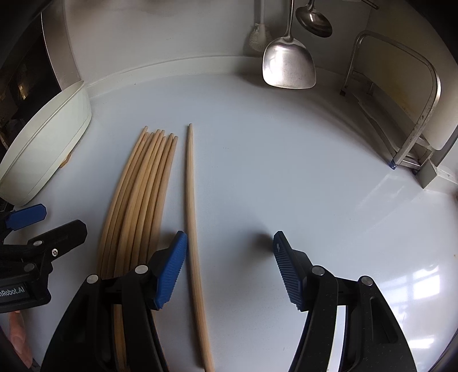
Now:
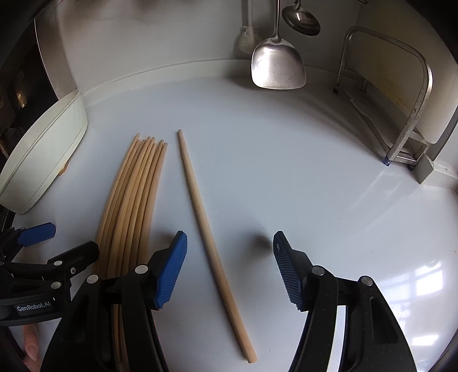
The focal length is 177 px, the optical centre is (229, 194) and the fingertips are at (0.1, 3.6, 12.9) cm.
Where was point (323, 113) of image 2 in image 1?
[332, 114]
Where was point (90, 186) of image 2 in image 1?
[93, 180]
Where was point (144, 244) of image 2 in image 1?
[154, 242]
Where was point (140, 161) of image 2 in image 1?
[149, 155]
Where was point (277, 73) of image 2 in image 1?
[288, 73]
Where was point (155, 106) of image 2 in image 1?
[162, 99]
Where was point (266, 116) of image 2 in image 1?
[277, 115]
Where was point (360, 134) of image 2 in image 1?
[367, 137]
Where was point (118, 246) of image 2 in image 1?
[126, 245]
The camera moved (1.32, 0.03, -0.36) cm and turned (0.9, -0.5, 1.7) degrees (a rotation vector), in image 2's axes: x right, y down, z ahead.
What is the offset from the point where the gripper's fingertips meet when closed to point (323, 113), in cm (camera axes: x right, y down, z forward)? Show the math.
Same point in image 1: (332, 114)
Lens distortion: too large to triangulate
Depth by eye ≈ 22.4 cm
Right of the camera ≈ 14.6 cm
Down from the camera ≈ -12.7 cm
Offset = (right, down, depth) − fingertips = (14.6, -12.7, 22.4) − (0.1, 3.6, 12.9) = (14.5, -16.3, 9.5) cm
Between the fingers? no
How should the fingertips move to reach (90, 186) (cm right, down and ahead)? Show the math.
Same point in image 1: (93, 180)
Lens distortion: too large to triangulate
Depth by eye ≈ 16.4 cm
Right of the camera ≈ -16.9 cm
Down from the camera ≈ -1.1 cm
Offset = (right, down, depth) − fingertips = (-16.9, -1.1, 16.4) − (0.1, 3.6, 12.9) = (-17.0, -4.7, 3.5) cm
Between the fingers? no
